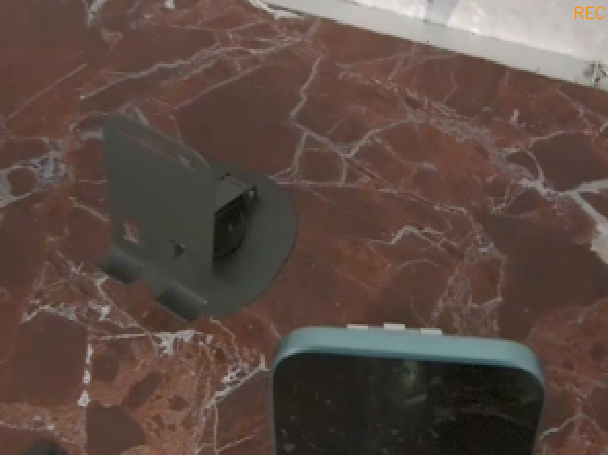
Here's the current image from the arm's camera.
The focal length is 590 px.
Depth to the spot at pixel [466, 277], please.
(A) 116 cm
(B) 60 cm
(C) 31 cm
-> C
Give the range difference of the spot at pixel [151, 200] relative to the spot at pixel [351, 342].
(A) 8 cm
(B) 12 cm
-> B
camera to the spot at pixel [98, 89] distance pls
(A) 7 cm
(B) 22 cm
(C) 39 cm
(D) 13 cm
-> C
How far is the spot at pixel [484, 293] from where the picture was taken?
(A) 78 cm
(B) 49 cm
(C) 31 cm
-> C
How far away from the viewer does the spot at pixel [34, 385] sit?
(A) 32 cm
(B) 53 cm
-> A
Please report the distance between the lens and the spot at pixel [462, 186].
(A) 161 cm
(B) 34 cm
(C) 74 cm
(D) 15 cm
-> B
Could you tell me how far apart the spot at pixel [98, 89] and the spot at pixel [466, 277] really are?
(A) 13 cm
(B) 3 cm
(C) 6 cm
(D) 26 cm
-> D
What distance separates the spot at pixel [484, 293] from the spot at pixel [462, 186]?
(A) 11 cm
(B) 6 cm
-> B
